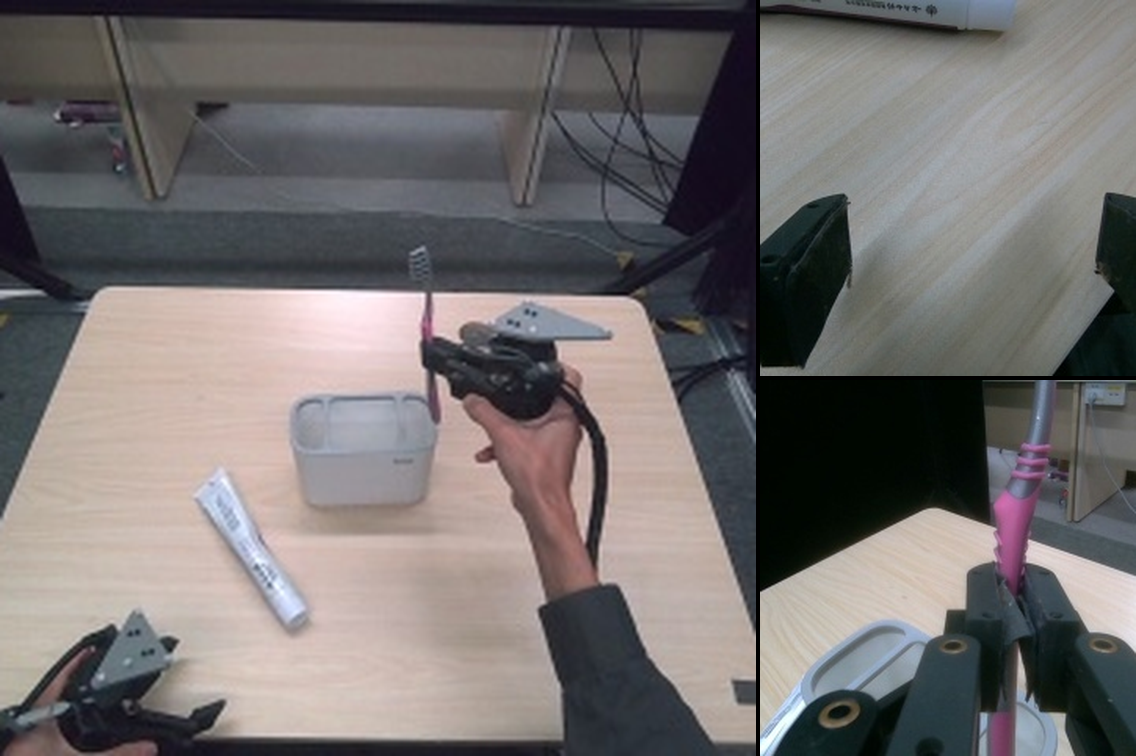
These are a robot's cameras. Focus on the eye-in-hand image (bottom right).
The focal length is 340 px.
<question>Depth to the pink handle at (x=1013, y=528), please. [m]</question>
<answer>0.087 meters.</answer>
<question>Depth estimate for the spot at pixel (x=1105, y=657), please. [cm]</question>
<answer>6.3 centimeters.</answer>
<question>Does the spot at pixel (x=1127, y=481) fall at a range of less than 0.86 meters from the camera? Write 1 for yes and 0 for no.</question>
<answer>0</answer>
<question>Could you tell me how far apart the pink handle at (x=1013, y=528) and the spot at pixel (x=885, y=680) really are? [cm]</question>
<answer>17.1 centimeters.</answer>
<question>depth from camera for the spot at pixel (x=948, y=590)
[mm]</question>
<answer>445 millimeters.</answer>
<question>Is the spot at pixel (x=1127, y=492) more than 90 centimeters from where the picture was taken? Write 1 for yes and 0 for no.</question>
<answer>1</answer>
